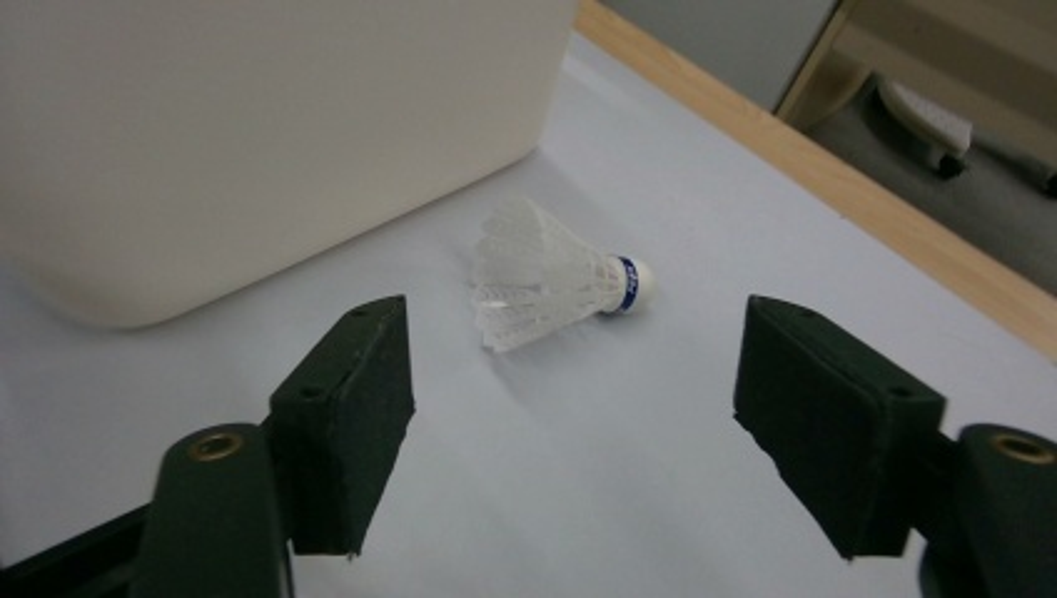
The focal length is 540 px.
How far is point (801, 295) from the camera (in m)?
0.285
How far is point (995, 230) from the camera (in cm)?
139.2
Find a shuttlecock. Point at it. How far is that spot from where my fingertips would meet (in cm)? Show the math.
Where the fingertips would meet: pixel (570, 330), depth ~ 11.2 cm
Shuttlecock: pixel (557, 277), depth ~ 23.0 cm
Ahead = object depth - fingertip depth = 23.0 - 11.2 = 11.8 cm
Right of the fingertips ~ 0.4 cm
Down from the fingertips ~ -1.5 cm
Total distance = sqrt(ahead**2 + right**2 + down**2) = sqrt(11.8**2 + 0.4**2 + (-1.5)**2) = 11.9 cm
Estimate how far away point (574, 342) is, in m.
0.244
